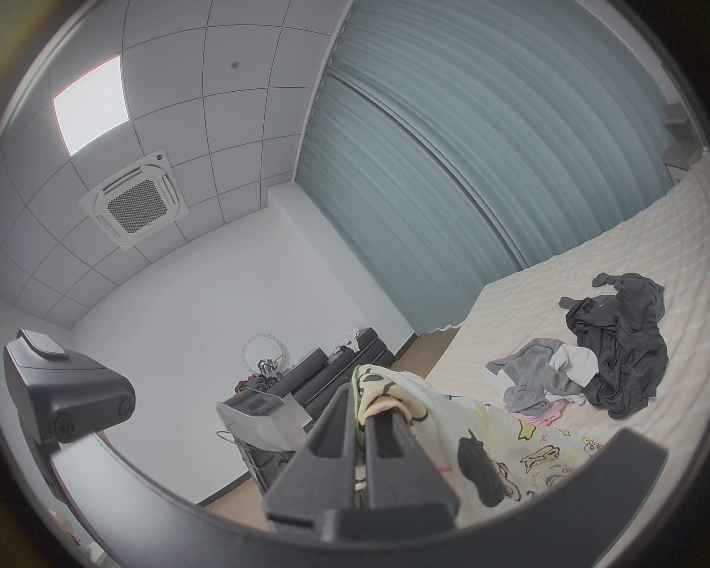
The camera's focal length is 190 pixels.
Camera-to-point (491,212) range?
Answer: 1.13 m
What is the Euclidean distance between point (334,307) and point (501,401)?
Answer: 2.17 m
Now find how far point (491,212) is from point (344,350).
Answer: 1.93 m
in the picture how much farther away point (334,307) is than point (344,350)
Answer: 0.39 m
